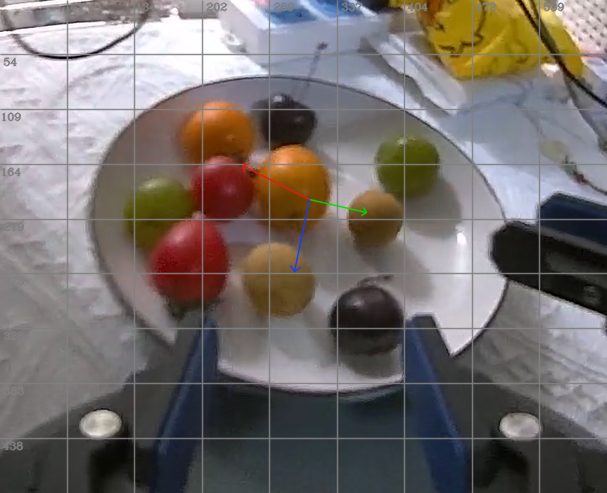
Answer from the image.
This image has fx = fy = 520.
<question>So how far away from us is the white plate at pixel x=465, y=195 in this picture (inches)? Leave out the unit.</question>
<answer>9.4</answer>
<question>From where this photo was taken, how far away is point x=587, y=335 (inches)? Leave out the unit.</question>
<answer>8.9</answer>
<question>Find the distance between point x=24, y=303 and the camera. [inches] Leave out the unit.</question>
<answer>7.3</answer>
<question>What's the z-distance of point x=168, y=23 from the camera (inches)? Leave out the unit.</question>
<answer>13.4</answer>
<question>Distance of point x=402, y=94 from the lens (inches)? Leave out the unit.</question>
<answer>13.0</answer>
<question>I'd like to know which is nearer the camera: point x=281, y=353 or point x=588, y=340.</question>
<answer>point x=281, y=353</answer>
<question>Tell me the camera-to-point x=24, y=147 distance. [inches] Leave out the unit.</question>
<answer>9.4</answer>
